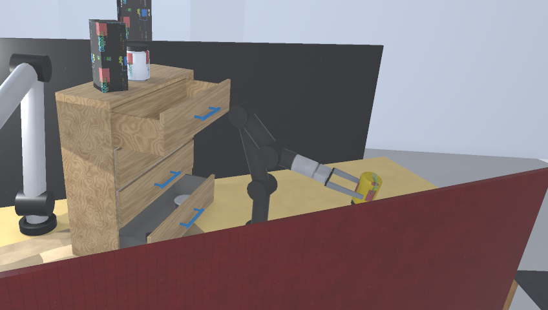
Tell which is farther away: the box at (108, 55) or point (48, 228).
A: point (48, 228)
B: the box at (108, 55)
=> A: point (48, 228)
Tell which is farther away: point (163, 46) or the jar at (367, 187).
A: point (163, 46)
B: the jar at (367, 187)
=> A: point (163, 46)
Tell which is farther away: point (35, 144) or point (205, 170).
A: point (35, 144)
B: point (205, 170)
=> B: point (205, 170)
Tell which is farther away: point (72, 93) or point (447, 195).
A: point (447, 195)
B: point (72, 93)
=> A: point (447, 195)
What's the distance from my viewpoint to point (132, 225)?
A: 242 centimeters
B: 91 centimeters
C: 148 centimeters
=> C: 148 centimeters
